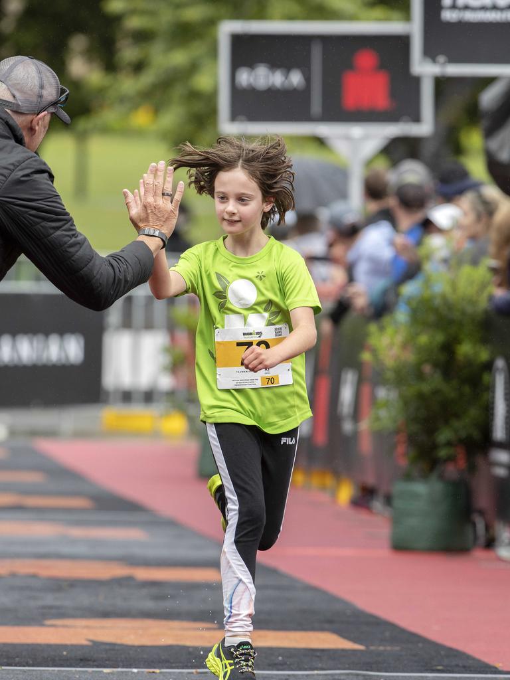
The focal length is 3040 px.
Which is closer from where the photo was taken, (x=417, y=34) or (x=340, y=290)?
(x=417, y=34)

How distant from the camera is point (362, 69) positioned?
27.1 meters

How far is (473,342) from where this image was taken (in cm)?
1912

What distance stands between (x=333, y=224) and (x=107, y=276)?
16.5 meters

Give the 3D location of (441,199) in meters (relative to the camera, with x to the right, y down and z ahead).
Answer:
(1.52, -1.14, 24.72)

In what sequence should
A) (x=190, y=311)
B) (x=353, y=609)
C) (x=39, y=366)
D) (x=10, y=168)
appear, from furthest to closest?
(x=39, y=366)
(x=190, y=311)
(x=353, y=609)
(x=10, y=168)

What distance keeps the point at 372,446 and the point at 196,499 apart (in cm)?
235

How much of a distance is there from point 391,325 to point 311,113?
736 cm

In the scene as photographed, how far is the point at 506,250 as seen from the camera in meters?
18.1

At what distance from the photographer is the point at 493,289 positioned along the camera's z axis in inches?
755

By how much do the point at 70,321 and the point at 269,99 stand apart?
11.5m

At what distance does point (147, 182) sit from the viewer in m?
10.3

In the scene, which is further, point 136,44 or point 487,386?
point 136,44

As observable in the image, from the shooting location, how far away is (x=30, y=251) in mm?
9695

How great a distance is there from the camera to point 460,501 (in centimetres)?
1925

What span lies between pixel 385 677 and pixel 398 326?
28.6 ft

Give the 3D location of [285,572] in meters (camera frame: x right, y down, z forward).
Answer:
(0.17, 1.32, 17.20)

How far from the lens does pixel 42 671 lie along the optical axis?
1099 centimetres

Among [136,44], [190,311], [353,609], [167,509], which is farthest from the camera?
[136,44]

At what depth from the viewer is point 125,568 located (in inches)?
672

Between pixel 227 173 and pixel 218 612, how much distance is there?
3844mm

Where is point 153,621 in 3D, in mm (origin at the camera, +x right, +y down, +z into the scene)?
(-451, 1248, 13477)

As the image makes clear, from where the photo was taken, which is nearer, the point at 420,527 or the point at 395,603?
the point at 395,603
